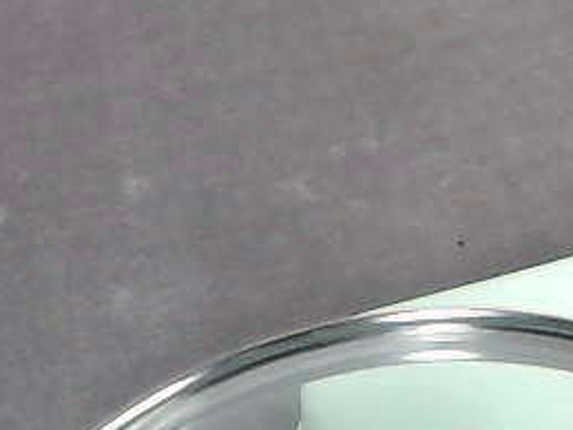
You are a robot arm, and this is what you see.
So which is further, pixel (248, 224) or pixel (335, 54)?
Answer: pixel (335, 54)
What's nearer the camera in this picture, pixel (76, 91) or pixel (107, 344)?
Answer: pixel (107, 344)
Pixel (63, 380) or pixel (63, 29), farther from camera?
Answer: pixel (63, 29)
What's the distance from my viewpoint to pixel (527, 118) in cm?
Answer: 53.1 centimeters
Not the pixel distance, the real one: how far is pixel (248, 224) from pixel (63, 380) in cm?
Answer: 11.2 centimeters
